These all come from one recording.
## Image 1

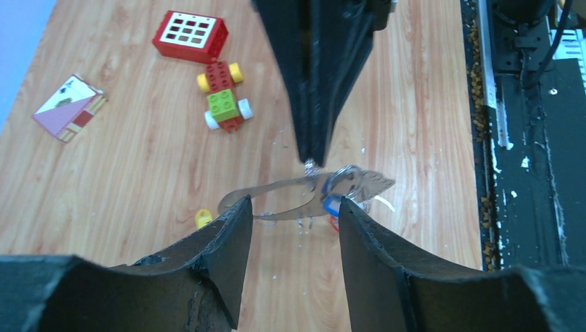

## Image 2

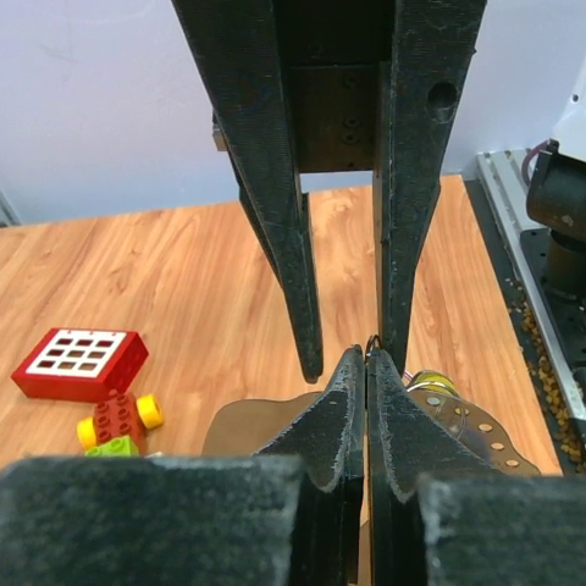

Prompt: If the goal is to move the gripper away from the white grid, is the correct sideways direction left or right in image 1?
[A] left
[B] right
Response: B

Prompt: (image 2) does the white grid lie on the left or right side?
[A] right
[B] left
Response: B

